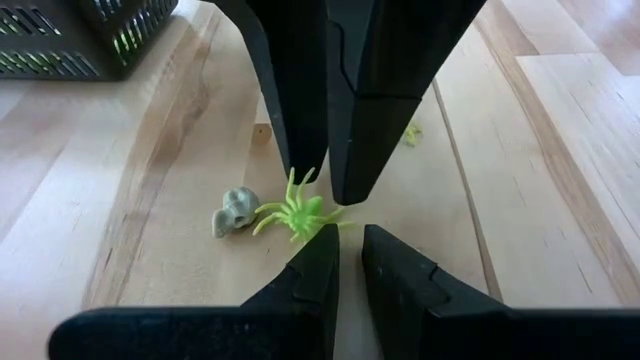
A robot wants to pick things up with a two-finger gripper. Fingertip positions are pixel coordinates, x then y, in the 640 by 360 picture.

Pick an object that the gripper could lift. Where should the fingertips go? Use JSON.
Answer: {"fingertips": [[225, 180], [259, 252]]}

